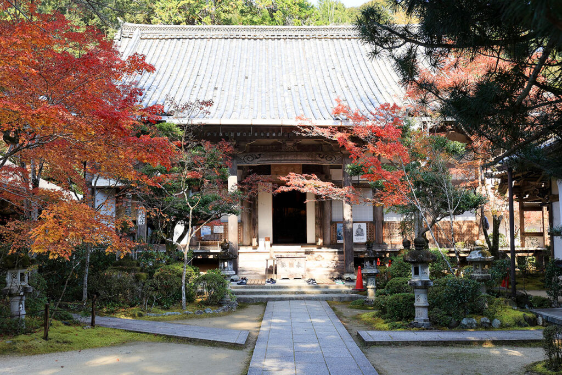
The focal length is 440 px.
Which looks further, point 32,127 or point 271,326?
point 271,326

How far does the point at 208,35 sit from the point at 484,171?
13.4 metres

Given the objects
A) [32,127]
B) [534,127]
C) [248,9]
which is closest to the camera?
[534,127]

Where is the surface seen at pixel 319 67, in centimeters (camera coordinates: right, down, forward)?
(156, -487, 1789)

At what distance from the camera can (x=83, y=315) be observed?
8.46 metres

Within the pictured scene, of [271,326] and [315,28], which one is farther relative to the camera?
[315,28]

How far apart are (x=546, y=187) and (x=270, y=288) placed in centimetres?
886

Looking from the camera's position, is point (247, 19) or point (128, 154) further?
point (247, 19)

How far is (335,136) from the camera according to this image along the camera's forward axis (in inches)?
497

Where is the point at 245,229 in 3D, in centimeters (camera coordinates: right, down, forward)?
(-142, 167, 1762)

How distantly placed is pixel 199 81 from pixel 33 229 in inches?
405

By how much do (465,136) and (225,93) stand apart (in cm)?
829

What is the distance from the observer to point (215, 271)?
1141 cm

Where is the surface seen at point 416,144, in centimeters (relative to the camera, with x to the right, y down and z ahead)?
(351, -112, 1139)

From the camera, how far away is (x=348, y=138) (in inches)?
525

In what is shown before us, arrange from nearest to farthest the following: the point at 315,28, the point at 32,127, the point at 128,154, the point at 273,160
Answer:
1. the point at 32,127
2. the point at 128,154
3. the point at 273,160
4. the point at 315,28

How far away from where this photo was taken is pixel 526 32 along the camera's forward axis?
429 centimetres

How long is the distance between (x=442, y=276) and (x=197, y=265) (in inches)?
341

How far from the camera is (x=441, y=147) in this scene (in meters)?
11.1

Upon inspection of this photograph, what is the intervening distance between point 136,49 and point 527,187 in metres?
16.0

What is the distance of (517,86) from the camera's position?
3.98m

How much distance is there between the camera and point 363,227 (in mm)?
16375

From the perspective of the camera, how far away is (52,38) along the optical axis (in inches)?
263
